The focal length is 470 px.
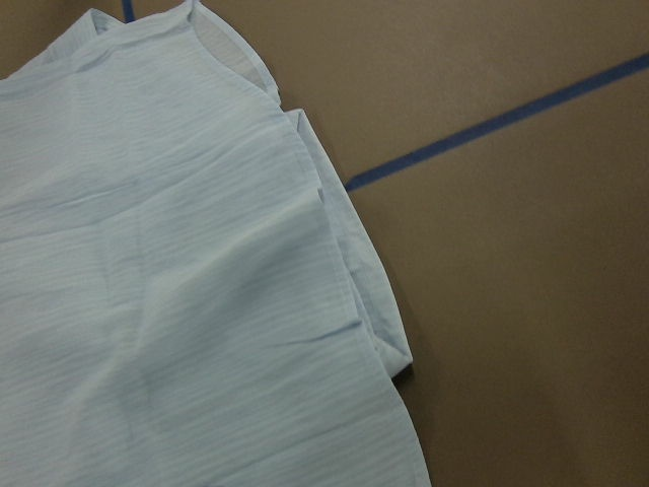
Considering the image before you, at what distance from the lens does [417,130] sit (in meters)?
0.325

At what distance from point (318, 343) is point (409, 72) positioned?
20.4 centimetres

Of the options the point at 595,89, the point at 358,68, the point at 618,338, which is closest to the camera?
the point at 618,338

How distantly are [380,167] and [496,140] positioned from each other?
77 millimetres

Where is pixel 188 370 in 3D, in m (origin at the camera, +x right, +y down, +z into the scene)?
(-0.092, 0.086, 0.314)

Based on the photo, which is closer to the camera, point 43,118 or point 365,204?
point 365,204

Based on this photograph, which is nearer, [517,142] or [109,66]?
[517,142]

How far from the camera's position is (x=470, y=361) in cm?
27.2

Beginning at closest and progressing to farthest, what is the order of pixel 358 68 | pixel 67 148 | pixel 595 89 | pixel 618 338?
pixel 618 338, pixel 595 89, pixel 358 68, pixel 67 148

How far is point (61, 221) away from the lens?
382 millimetres

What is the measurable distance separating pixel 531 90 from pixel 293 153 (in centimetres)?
16.8

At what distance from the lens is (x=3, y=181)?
0.425 meters

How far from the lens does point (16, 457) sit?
327mm

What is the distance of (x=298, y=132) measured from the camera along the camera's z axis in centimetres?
35.0

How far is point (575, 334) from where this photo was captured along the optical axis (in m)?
0.261

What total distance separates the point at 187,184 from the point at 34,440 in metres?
0.211

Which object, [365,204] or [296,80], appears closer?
[365,204]

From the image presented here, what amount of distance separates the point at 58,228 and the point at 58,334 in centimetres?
8.8

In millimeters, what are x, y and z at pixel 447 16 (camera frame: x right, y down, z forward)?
(90, -167, 347)

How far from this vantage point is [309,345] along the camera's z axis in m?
0.297

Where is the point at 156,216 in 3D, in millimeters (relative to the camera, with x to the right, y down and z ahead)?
(-129, -19, 359)

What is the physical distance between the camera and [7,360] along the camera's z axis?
35.4 centimetres

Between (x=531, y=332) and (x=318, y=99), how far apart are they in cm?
22.1
